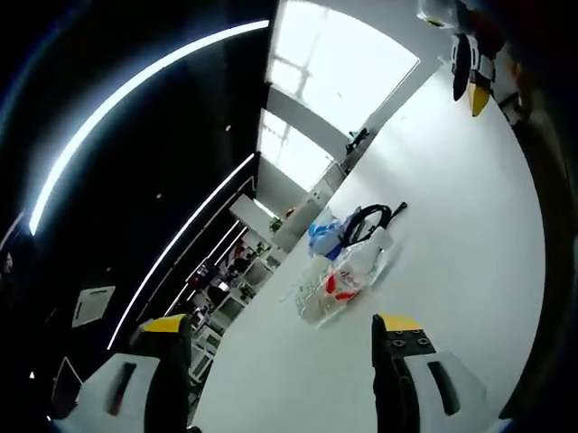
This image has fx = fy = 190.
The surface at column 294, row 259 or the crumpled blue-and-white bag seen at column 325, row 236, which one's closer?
The crumpled blue-and-white bag seen at column 325, row 236 is closer.
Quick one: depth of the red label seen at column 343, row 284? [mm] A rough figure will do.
The red label seen at column 343, row 284 sits about 253 millimeters away.
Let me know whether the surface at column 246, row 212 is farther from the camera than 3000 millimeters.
Yep.
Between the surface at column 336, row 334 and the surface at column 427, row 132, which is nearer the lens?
The surface at column 336, row 334 is closest.
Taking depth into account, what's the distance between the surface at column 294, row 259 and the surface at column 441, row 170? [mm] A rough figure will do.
I get 739 millimeters.
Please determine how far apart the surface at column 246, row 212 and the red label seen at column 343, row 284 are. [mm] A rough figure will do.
Straight line: 5732 millimeters.
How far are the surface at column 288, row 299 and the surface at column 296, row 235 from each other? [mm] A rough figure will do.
~917 millimeters
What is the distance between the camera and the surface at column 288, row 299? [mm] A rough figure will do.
The surface at column 288, row 299 sits about 524 millimeters away.
